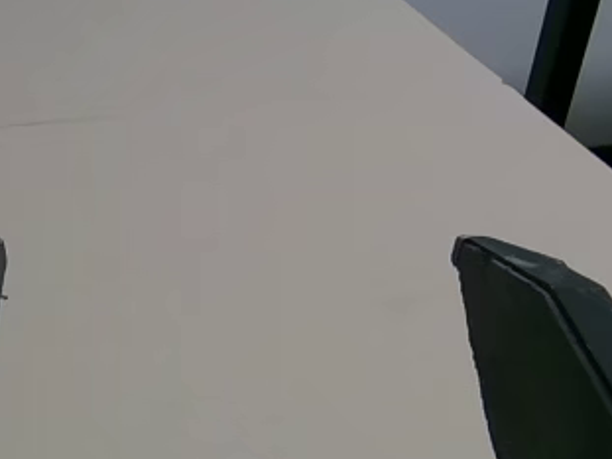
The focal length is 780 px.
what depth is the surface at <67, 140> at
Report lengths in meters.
Approximately 0.429 m
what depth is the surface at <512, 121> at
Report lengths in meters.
Approximately 0.482 m
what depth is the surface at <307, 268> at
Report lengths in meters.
Approximately 0.344 m
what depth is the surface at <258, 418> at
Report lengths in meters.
Approximately 0.269 m
